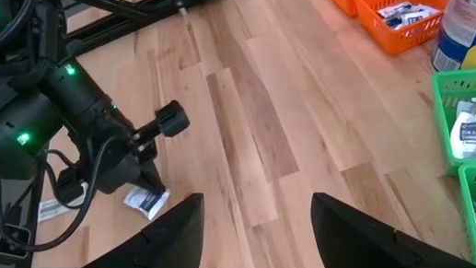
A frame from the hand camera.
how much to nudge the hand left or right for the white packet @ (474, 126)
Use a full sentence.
Seen from the wrist camera, the white packet @ (474, 126) is offset from the fingertips by 23.2 centimeters right.
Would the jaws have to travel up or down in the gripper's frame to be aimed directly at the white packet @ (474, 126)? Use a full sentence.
In gripper coordinates, the vertical direction toward the white packet @ (474, 126) is down.
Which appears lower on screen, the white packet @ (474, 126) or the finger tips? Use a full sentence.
The finger tips are lower in the photo.
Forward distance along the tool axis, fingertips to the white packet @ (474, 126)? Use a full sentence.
The forward offset of the white packet @ (474, 126) from the gripper's fingertips along the gripper's pointing direction is 19.2 centimeters.
